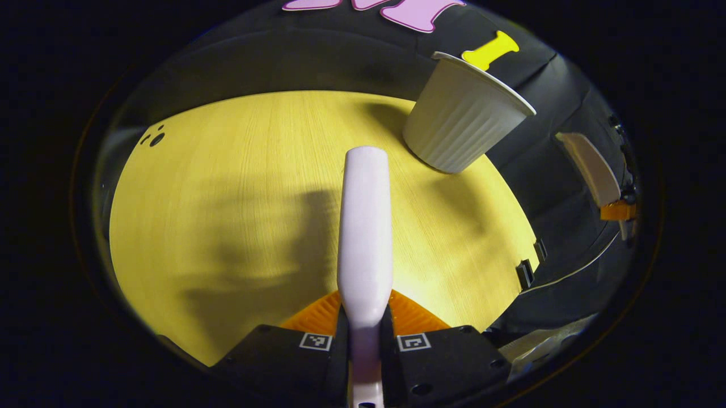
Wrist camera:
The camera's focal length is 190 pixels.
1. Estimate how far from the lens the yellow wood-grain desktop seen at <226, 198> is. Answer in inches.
about 8 in
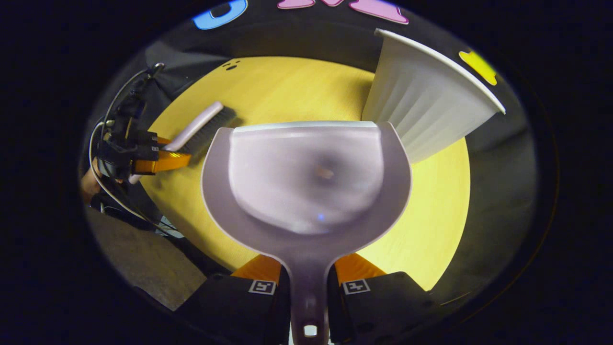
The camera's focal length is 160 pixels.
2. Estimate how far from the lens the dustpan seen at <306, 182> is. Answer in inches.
about 7 in
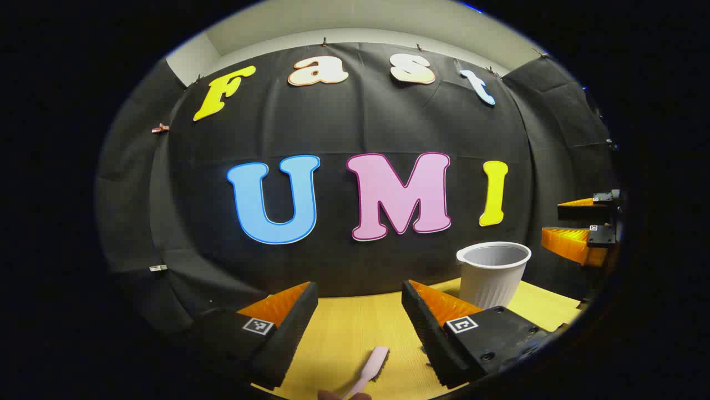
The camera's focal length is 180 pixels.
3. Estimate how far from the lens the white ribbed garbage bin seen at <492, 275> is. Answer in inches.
about 11 in
